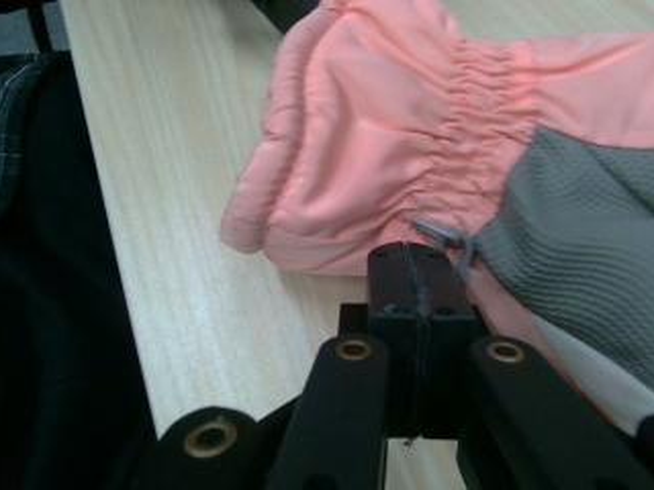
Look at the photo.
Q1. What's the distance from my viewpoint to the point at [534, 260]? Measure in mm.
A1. Close to 86 mm.

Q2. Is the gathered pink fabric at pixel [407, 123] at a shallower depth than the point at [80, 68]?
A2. yes

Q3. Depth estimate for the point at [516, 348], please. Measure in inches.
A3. It's roughly 2.7 in from the lens.

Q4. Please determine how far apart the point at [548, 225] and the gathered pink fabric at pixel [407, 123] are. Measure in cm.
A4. I get 4.5 cm.

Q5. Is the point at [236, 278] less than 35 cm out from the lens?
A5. yes

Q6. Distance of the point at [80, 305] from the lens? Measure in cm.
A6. It's roughly 25.4 cm from the lens.

